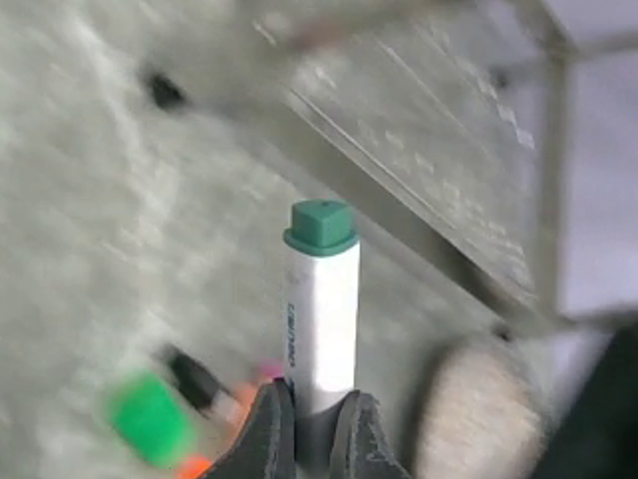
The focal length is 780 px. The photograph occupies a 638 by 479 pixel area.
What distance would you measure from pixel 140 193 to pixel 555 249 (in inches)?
16.14

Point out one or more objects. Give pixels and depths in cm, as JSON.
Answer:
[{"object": "green pen cap", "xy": [320, 225], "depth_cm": 12.8}, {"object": "white marker", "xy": [320, 330], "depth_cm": 13.3}]

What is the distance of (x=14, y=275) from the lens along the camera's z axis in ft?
0.952

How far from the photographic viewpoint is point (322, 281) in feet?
0.428

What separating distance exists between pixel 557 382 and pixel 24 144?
63.3 centimetres

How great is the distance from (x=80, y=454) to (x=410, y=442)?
0.257m

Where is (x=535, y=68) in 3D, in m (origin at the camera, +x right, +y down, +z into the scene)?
(0.207, -0.162, 0.748)

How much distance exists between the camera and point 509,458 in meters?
0.611

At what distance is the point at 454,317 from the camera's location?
0.595m

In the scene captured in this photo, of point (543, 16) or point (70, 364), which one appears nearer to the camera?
point (70, 364)

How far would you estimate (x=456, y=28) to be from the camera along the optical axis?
70.2cm

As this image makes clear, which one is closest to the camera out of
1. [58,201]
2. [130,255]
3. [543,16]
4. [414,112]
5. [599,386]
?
[599,386]

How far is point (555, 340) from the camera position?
0.806 m

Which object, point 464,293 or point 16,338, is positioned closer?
point 16,338

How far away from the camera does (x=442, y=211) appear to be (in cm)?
60.5

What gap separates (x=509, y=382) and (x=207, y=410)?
355mm

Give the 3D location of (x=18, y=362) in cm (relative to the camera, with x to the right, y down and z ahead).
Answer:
(-10.8, 4.5, 28.3)

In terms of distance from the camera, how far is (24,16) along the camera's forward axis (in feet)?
1.042
